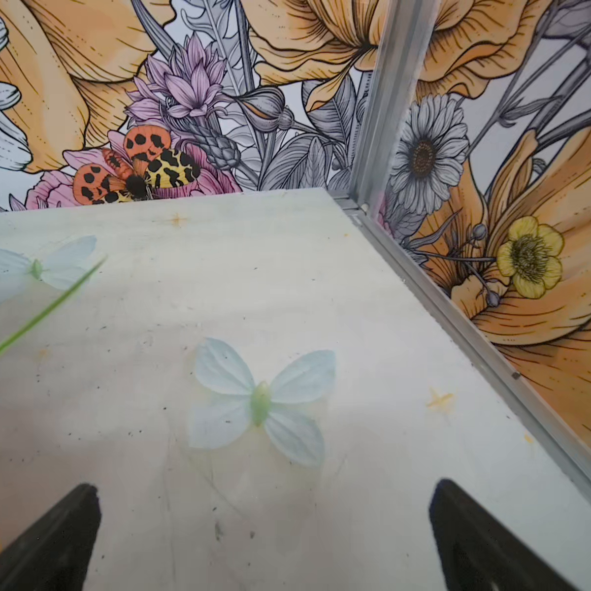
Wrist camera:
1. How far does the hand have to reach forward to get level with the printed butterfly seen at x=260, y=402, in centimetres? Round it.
11
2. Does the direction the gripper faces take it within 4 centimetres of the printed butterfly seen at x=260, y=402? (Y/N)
N.
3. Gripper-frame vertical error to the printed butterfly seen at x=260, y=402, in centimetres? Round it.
6 down
